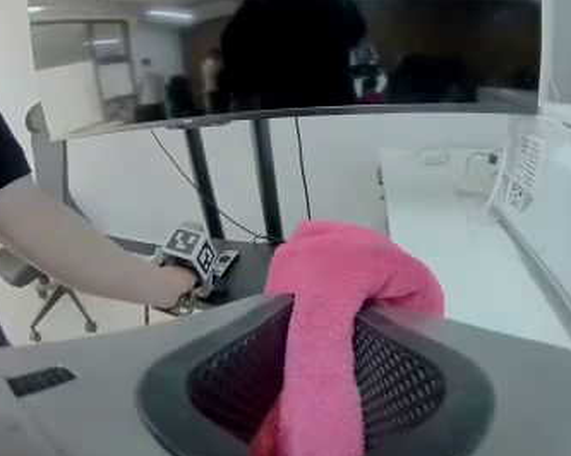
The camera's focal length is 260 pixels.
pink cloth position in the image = (331, 319)
